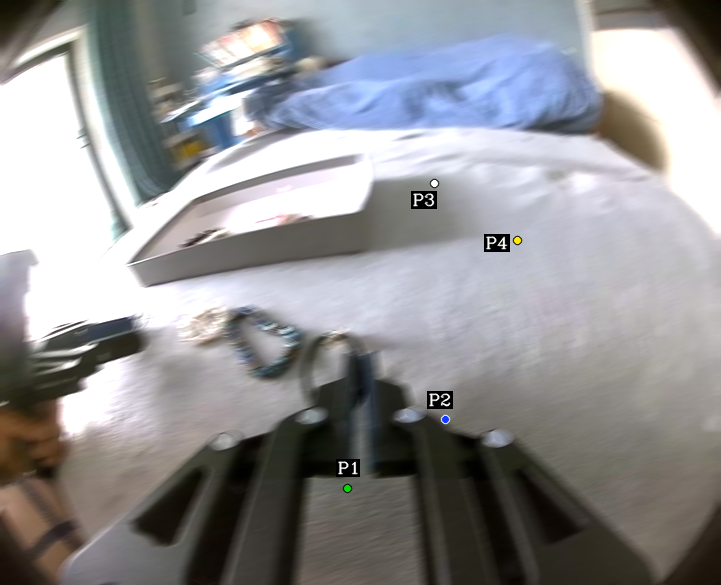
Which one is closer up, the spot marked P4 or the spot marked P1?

The spot marked P1.

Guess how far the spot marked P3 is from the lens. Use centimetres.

32.6 cm.

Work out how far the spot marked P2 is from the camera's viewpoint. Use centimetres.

11.4 cm.

